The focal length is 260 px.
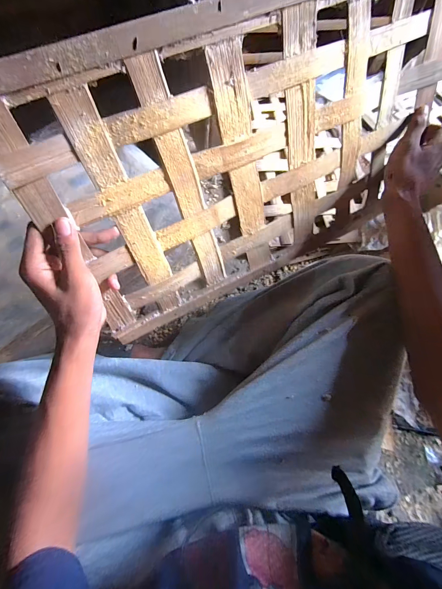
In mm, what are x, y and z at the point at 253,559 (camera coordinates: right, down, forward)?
(28, 241, 293)

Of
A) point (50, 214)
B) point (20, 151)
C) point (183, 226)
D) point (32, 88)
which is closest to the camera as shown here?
point (32, 88)

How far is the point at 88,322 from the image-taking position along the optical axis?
0.272 meters

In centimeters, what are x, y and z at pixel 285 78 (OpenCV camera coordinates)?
(6.7, -23.0, 24.9)

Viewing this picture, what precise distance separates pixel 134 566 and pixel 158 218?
0.476 m

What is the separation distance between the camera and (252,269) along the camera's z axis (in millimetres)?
403

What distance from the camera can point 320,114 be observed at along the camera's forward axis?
11.62 inches

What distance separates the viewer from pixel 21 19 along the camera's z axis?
1.513ft

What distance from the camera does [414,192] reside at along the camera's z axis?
353 millimetres

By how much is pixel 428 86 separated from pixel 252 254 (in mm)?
328

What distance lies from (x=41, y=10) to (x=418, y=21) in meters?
0.736

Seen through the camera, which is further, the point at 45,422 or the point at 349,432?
the point at 349,432

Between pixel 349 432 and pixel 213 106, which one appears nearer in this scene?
pixel 213 106

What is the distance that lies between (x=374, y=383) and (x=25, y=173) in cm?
48.2

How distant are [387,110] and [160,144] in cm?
31.8

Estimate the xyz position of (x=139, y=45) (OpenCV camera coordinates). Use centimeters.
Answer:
(-6.7, -20.7, 18.2)

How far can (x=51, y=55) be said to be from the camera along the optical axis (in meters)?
0.164

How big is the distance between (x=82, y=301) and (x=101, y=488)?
0.252 meters

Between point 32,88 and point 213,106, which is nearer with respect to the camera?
point 32,88

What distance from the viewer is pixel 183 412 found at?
44.2 cm

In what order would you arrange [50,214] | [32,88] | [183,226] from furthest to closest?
[183,226] → [50,214] → [32,88]

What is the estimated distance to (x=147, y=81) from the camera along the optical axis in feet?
0.662

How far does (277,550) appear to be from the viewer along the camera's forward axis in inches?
12.15
